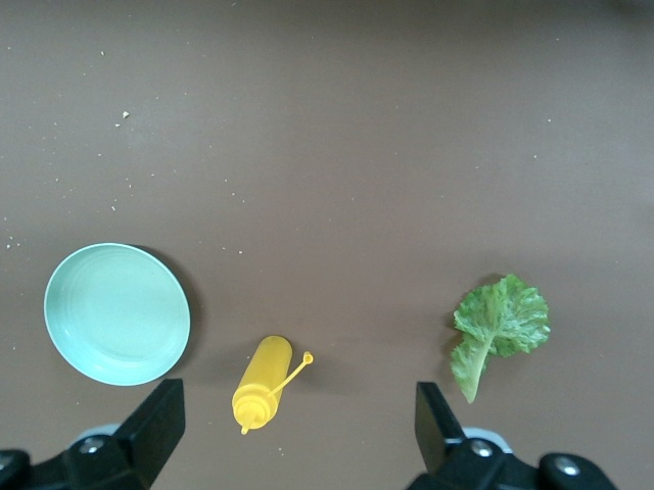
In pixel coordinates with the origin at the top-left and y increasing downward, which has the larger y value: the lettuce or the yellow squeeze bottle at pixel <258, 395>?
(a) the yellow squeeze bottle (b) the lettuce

(a) the yellow squeeze bottle

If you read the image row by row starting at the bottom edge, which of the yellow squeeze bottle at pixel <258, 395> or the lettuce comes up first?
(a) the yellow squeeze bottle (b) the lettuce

(a) the yellow squeeze bottle

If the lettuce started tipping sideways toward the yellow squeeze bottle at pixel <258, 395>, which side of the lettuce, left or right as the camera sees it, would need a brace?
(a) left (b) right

(a) left

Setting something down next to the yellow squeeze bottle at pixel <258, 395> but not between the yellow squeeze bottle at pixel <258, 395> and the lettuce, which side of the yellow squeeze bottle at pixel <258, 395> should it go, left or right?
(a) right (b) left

(b) left

